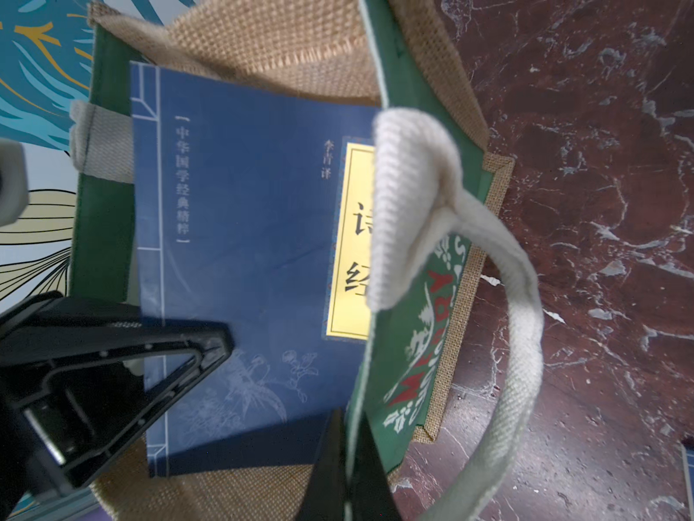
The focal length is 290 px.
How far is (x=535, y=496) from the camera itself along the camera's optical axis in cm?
23.8

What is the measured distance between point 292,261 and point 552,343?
21.8cm

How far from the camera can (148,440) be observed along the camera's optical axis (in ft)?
0.486

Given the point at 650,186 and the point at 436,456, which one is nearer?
the point at 650,186

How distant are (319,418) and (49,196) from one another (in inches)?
17.97

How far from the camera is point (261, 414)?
15.9cm

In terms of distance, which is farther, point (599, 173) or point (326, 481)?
point (599, 173)

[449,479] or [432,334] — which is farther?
[449,479]

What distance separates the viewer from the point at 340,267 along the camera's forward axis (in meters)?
0.143

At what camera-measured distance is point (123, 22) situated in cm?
14.4

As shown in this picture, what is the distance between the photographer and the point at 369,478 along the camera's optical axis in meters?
0.067

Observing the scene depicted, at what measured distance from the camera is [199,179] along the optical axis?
122mm

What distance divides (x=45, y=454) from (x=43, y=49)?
0.436 meters

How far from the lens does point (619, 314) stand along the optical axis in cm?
21.1

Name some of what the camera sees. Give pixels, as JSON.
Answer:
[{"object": "rope handle", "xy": [517, 315]}]

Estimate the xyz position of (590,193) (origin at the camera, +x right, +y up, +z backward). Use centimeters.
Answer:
(18.3, 4.7, -22.1)

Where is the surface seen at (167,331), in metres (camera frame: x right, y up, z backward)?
(-0.081, -0.030, -0.132)

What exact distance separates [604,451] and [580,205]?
16.8cm
